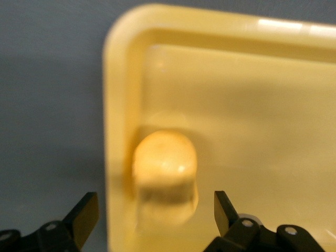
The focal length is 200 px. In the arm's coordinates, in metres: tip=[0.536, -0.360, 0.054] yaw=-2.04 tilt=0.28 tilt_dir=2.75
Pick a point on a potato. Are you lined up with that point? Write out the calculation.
Potato: pixel (164, 167)
Going straight down, the gripper lands at: (157, 197)
Offset right in the picture: about 0.007 m
Offset up in the picture: about 0.029 m
Picture right, in the arm's axes = (cos(yaw), sin(yaw)) = (cos(-2.04), sin(-2.04)) = (-0.452, -0.892)
Picture up, in the arm's axes = (-sin(yaw), cos(yaw)) = (0.892, -0.452)
Move = offset right * picture right + offset up * picture up = 0.007 * (-0.452, -0.892) + 0.029 * (0.892, -0.452) = (0.023, -0.019) m
New position = tip + move = (0.536, -0.360) + (0.023, -0.019) = (0.559, -0.379) m
Length of the move = sqrt(0.023^2 + (-0.019)^2) = 0.030 m
Lined up (within 0.02 m)? 0.030 >= 0.02, so no
